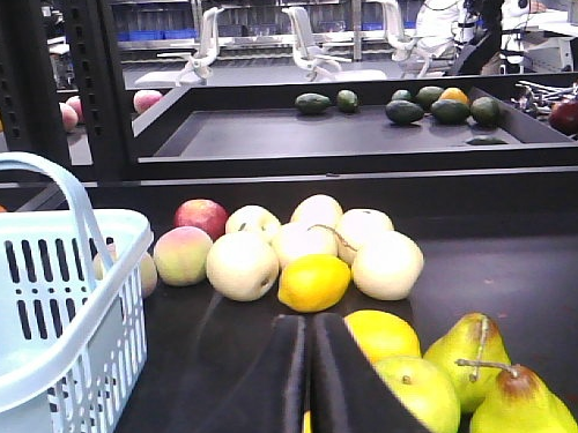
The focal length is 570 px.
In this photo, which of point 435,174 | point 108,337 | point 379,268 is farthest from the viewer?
point 435,174

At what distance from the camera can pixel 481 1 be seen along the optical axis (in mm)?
2356

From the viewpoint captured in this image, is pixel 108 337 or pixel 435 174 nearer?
pixel 108 337

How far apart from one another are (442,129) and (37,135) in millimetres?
873

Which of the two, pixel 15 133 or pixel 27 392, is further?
pixel 15 133

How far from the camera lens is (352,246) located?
2.303 ft

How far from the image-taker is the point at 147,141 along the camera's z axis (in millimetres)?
1238

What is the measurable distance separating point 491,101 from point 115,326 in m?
1.135

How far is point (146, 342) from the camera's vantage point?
620 millimetres

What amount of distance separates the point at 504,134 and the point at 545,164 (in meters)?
0.347

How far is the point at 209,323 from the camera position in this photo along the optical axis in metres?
0.644

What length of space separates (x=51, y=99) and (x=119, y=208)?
216 mm

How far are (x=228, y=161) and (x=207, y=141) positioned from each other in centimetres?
38.6

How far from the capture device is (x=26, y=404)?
1.117 feet

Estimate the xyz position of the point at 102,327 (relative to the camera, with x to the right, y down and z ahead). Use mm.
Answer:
(-142, 85, 443)

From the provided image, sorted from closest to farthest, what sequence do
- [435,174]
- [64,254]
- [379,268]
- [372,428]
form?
[372,428], [64,254], [379,268], [435,174]

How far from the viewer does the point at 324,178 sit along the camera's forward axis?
0.877 meters

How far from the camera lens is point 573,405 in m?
0.487

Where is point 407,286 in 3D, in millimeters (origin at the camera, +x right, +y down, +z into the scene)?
(132, 79, 638)

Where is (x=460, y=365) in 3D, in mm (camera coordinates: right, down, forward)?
(129, 113, 431)

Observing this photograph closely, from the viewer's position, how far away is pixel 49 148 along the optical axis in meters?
0.953

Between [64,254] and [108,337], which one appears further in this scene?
[64,254]

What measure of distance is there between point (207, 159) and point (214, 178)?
3.5 centimetres
